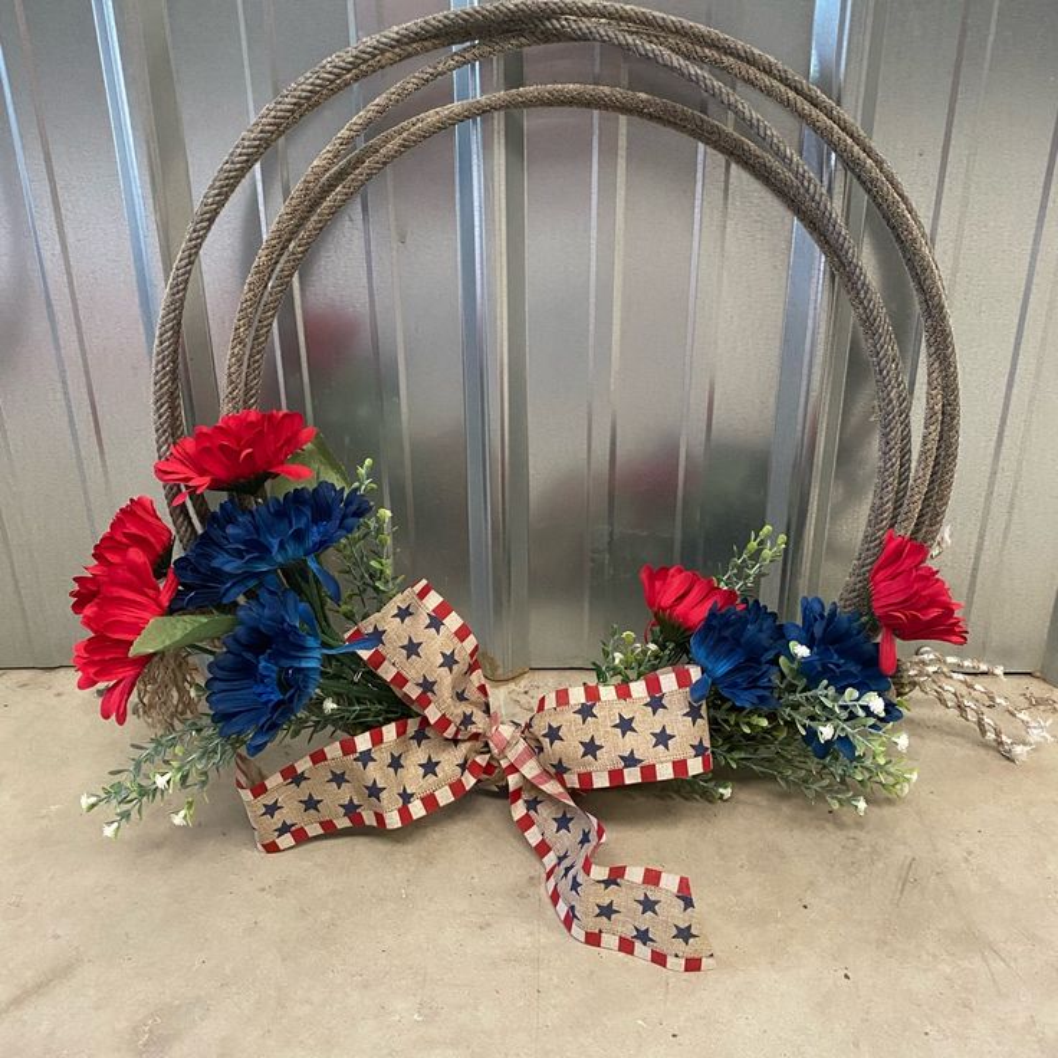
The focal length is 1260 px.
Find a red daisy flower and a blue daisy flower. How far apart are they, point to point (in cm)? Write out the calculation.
Red daisy flower: pixel (121, 630), depth ≈ 67.9 cm
Blue daisy flower: pixel (265, 542), depth ≈ 69.3 cm
Offset in the image plane ≈ 8.8 cm
Depth offset = 69.3 − 67.9 = 1.4 cm
Straight-line distance = √(offset in the image plane² + depth offset²) = √(8.8² + 1.4²) = 8.9 cm
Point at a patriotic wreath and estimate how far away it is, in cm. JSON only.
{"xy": [424, 684], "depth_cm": 74.3}
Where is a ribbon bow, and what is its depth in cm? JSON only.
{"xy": [526, 762], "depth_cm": 74.6}
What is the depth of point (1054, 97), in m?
0.781
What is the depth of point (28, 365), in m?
0.858
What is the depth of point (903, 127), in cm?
78.9
